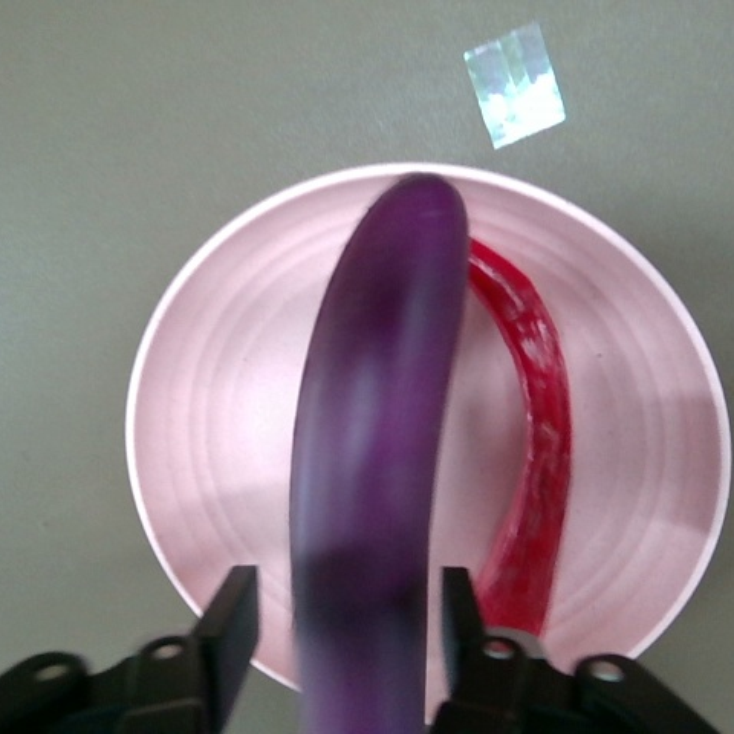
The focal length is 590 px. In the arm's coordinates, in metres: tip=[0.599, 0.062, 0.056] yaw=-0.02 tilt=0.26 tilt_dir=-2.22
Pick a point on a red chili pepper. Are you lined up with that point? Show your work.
Red chili pepper: pixel (540, 444)
Where the gripper would land: (348, 597)
Gap right in the picture ~ 0.057 m
Gap up in the picture ~ 0.024 m
Picture right, in the arm's axes = (cos(yaw), sin(yaw)) = (cos(-0.02), sin(-0.02)) = (1.000, -0.020)
Picture up, in the arm's axes = (-sin(yaw), cos(yaw)) = (0.020, 1.000)
Move = gap right * picture right + gap up * picture up = 0.057 * (1.000, -0.020) + 0.024 * (0.020, 1.000) = (0.057, 0.023) m
Target = tip + move = (0.599, 0.062) + (0.057, 0.023) = (0.656, 0.085) m
Distance to move = sqrt(0.057**2 + 0.023**2) = 0.061 m
Lined up (within 0.02 m)? 0.061 >= 0.02, so no
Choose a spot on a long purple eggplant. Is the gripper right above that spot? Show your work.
Long purple eggplant: pixel (373, 428)
Where the gripper would land: (348, 597)
Gap right in the picture ~ 0.012 m
Gap up in the picture ~ 0.058 m
Picture right, in the arm's axes = (cos(yaw), sin(yaw)) = (cos(-0.02), sin(-0.02)) = (1.000, -0.020)
Picture up, in the arm's axes = (-sin(yaw), cos(yaw)) = (0.020, 1.000)
Move = gap right * picture right + gap up * picture up = 0.012 * (1.000, -0.020) + 0.058 * (0.020, 1.000) = (0.013, 0.058) m
Target = tip + move = (0.599, 0.062) + (0.013, 0.058) = (0.612, 0.120) m
Distance to move = sqrt(0.013**2 + 0.058**2) = 0.059 m
Lined up (within 0.02 m)? 0.059 >= 0.02, so no
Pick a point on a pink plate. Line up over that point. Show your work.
Pink plate: pixel (213, 398)
Where the gripper would land: (348, 597)
Gap right in the picture ~ -0.058 m
Gap up in the picture ~ 0.040 m
Picture right, in the arm's axes = (cos(yaw), sin(yaw)) = (cos(-0.02), sin(-0.02)) = (1.000, -0.020)
Picture up, in the arm's axes = (-sin(yaw), cos(yaw)) = (0.020, 1.000)
Move = gap right * picture right + gap up * picture up = -0.058 * (1.000, -0.020) + 0.040 * (0.020, 1.000) = (-0.057, 0.041) m
Target = tip + move = (0.599, 0.062) + (-0.057, 0.041) = (0.542, 0.103) m
Distance to move = sqrt((-0.057)**2 + 0.041**2) = 0.070 m
Already lined up (within 0.02 m)? 0.070 >= 0.02, so no
